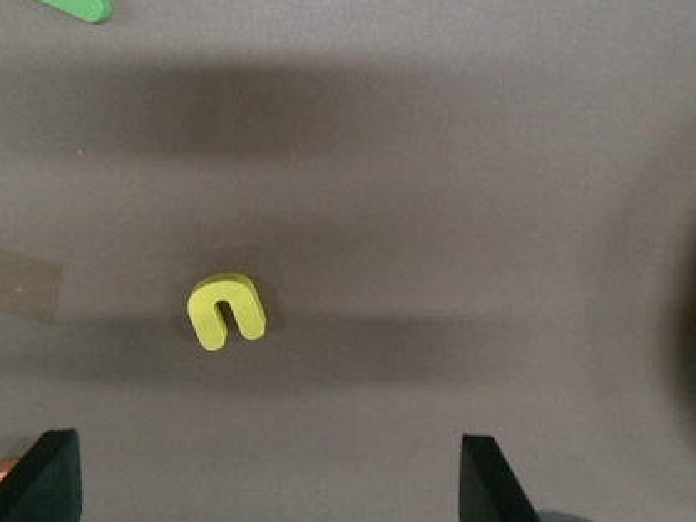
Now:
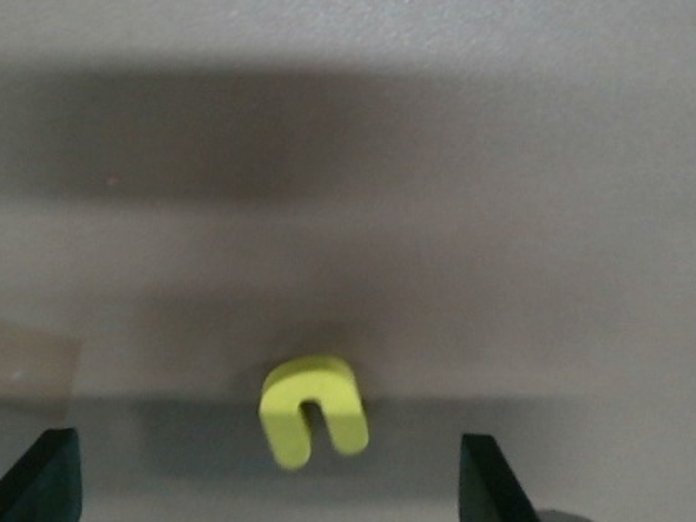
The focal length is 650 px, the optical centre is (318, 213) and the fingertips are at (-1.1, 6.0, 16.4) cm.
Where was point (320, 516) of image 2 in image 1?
[238, 388]
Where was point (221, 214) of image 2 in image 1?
[160, 173]
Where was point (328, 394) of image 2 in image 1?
[235, 297]
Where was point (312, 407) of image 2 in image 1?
[224, 307]
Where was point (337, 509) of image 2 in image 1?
[250, 383]
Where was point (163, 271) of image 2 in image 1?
[119, 214]
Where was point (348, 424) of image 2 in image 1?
[250, 319]
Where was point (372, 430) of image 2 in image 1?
[269, 324]
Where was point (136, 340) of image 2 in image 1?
[102, 262]
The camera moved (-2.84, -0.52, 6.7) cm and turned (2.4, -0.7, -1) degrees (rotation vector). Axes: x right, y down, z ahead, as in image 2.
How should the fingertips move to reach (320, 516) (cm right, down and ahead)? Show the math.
In image 1: (238, 388)
Lens distortion: small
With the camera's turn undone = (238, 388) rotated by (-2.4, 0.7, 1) degrees = (242, 416)
Shift in y = 416 − 516 = -100 px
Pixels from centre = 416 − 213 = 203 px
Depth = (focal length × move down − pixels from centre × move ahead) ÷ shift = (650 × (-0.52) − 203 × 6.7) ÷ (-100) = (-338 − 1360.1) ÷ (-100) = -1698.1 ÷ (-100) = 17.0 cm
Right of the camera = (x − centre x) × depth ÷ focal length = (320 − 318) × 17.0 ÷ 650 = 0.1 cm
Down from the camera = (y − centre y) × depth ÷ focal length = (516 − 213) × 17.0 ÷ 650 = 7.9 cm
Offset = (right, down, depth) − fingertips = (0.1, 7.9, 17.0) − (-1.1, 6.0, 16.4) = (1.2, 1.9, 0.6) cm
Between the fingers? no
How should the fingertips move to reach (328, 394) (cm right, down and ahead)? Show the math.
In image 1: (235, 297)
Lens distortion: small
With the camera's turn undone = (235, 297) rotated by (-2.4, 0.7, 1) degrees = (241, 323)
Shift in x = 241 − 328 = -87 px
Pixels from centre = 241 − 318 = -77 px
Depth = (focal length × move right − pixels from centre × move ahead) ÷ shift = (650 × (-2.84) − (-77) × 6.7) ÷ (-87) = (-1846 − (-515.9)) ÷ (-87) = -1330.1 ÷ (-87) = 15.3 cm
Right of the camera = (x − centre x) × depth ÷ focal length = (328 − 318) × 15.3 ÷ 650 = 0.2 cm
Down from the camera = (y − centre y) × depth ÷ focal length = (394 − 213) × 15.3 ÷ 650 = 4.3 cm
Offset = (right, down, depth) − fingertips = (0.2, 4.3, 15.3) − (-1.1, 6.0, 16.4) = (1.3, -1.7, -1.1) cm
Between the fingers? no
